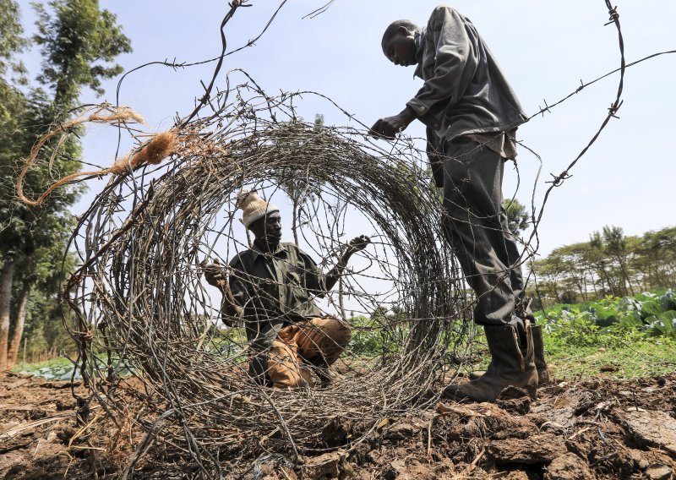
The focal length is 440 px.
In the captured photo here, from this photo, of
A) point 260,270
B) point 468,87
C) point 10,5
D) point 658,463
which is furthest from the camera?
point 10,5

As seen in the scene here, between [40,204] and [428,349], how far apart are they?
1822 millimetres

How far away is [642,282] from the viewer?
4181cm

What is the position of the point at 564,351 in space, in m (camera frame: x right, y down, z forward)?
(2.24, 1.11, 4.33)

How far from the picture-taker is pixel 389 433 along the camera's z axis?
1763mm

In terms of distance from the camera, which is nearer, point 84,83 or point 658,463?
point 658,463

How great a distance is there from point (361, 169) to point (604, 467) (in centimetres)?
163

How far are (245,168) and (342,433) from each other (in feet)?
3.76

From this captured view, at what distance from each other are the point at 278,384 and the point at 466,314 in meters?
1.22

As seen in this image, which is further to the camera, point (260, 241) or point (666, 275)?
point (666, 275)

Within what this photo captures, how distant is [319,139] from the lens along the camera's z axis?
83.0 inches

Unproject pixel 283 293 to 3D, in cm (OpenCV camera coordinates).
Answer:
(-38, 37, 305)

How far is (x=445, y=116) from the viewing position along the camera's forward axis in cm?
250

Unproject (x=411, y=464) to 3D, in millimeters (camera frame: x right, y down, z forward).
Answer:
(256, 787, 1538)

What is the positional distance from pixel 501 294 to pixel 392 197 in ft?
2.59

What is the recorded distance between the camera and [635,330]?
5.36 metres

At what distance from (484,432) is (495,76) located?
196cm

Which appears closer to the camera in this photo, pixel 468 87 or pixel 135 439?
pixel 135 439

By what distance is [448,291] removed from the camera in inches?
92.4

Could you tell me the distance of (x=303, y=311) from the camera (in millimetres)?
2879

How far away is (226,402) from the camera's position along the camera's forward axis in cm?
156

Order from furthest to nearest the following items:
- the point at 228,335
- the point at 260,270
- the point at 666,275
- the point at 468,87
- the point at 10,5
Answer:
the point at 666,275 > the point at 10,5 > the point at 260,270 > the point at 468,87 > the point at 228,335

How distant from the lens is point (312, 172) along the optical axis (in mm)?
2389
